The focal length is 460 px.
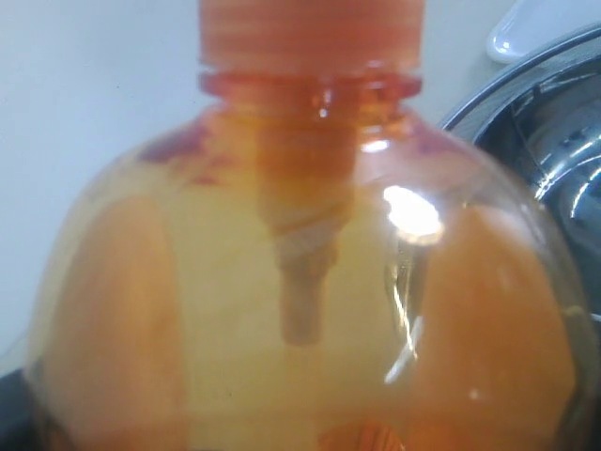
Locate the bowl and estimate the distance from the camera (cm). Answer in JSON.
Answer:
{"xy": [554, 159], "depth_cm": 21.6}

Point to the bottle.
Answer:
[301, 282]

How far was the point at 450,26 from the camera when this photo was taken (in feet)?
1.365

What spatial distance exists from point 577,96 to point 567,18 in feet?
0.635

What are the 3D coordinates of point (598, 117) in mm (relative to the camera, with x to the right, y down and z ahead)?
(128, -37, 200)

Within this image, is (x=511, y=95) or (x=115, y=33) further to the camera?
(x=115, y=33)

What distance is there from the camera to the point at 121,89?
1.411 feet

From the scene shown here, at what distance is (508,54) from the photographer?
35.5 cm

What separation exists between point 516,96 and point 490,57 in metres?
0.172

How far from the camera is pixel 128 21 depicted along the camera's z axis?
41.1 centimetres

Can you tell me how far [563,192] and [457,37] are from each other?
0.757ft

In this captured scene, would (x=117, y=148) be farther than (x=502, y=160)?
Yes

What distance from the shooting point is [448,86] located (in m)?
0.369

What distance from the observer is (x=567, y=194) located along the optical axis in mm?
219

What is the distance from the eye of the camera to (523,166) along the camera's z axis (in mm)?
222

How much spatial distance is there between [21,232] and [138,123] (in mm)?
146

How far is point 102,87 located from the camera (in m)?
0.420

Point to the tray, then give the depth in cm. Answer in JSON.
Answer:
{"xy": [534, 28], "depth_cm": 36.1}

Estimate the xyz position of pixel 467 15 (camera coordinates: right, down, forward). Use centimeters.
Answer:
(14.9, -16.8, 41.4)

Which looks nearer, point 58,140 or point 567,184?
point 567,184
